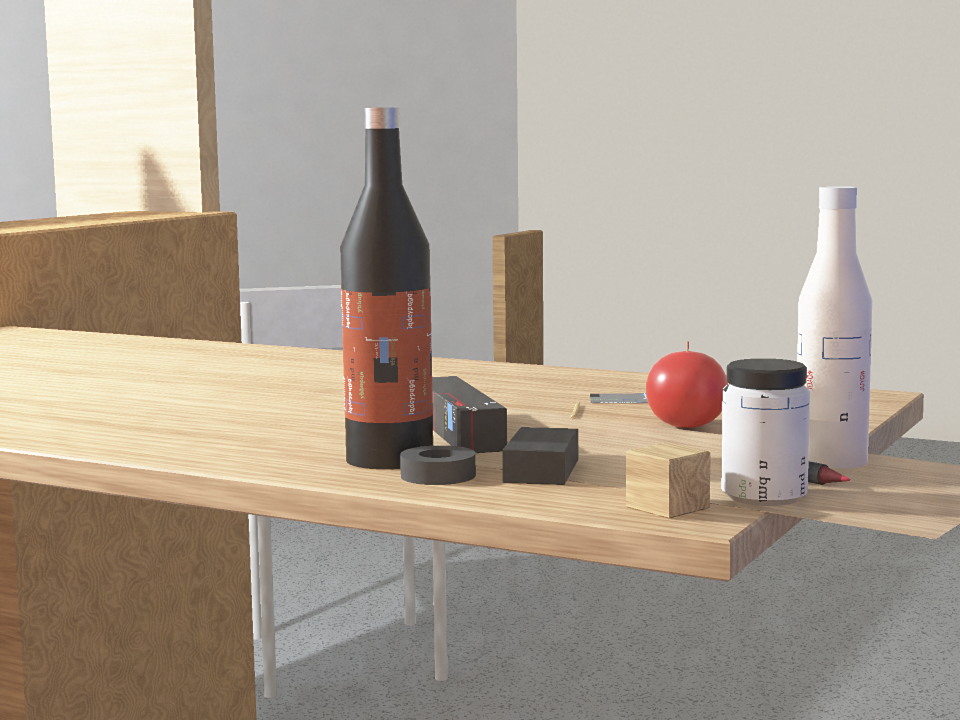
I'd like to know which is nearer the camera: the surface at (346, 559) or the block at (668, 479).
The block at (668, 479)
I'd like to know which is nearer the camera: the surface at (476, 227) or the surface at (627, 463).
The surface at (627, 463)
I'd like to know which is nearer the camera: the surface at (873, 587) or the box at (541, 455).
The box at (541, 455)
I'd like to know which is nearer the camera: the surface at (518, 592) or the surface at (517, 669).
The surface at (517, 669)
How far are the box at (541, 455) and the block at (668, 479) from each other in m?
0.14 m
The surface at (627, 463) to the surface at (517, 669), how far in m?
2.33 m
